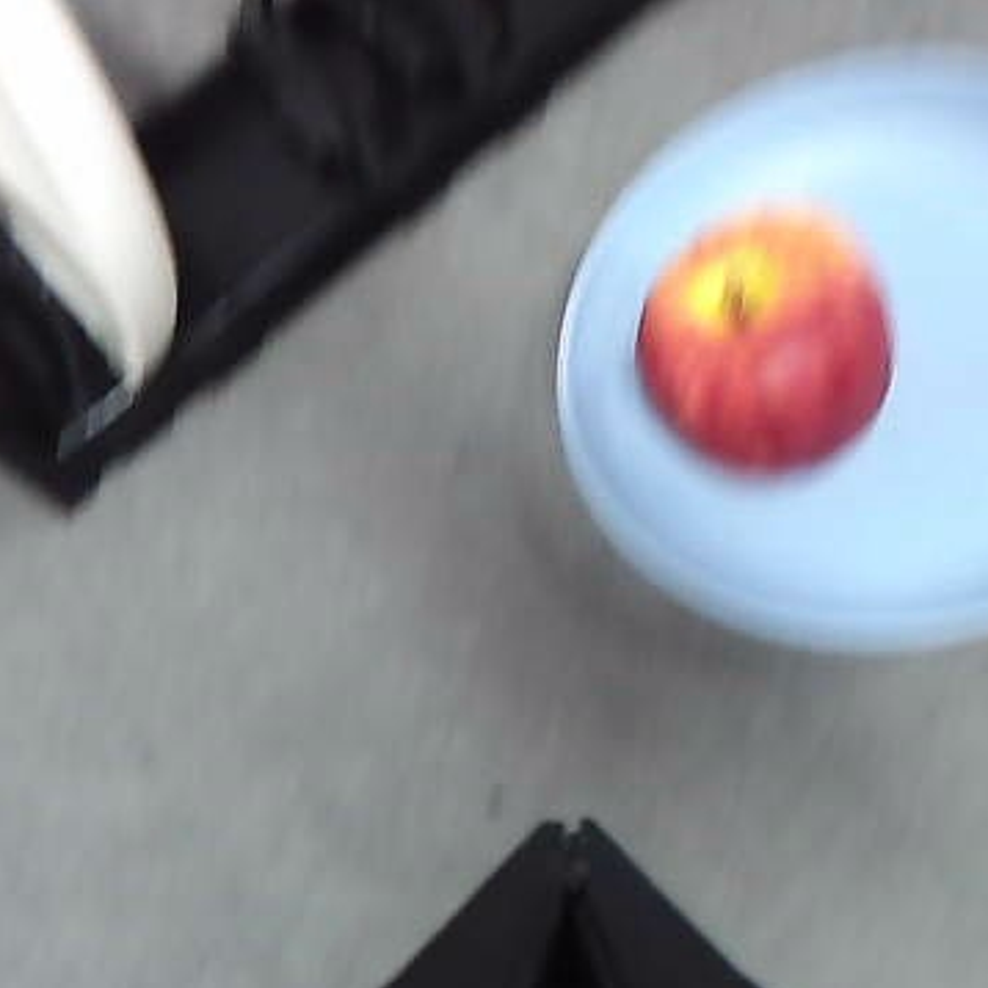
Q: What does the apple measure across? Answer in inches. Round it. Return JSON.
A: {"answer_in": 3}
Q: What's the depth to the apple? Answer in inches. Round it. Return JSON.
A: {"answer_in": 15}
